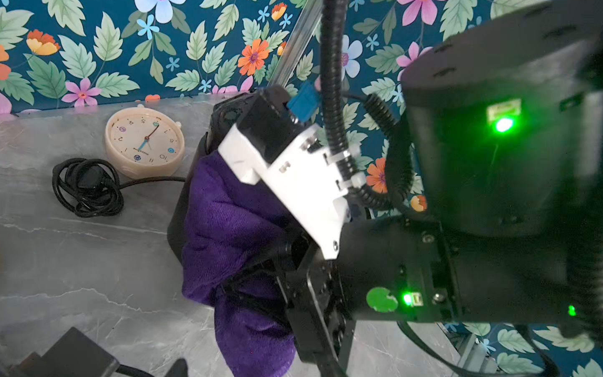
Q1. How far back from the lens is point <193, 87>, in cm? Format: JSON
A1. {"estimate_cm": 61.6}

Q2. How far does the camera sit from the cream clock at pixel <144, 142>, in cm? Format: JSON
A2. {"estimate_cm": 44.0}

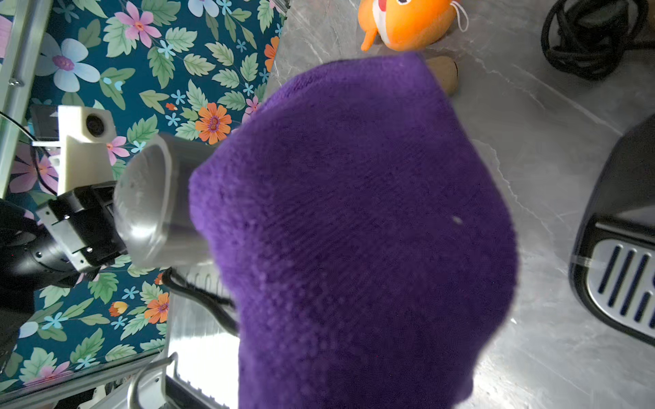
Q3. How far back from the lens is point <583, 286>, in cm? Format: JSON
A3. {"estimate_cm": 23.6}

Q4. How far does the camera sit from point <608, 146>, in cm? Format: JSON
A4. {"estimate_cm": 25.2}

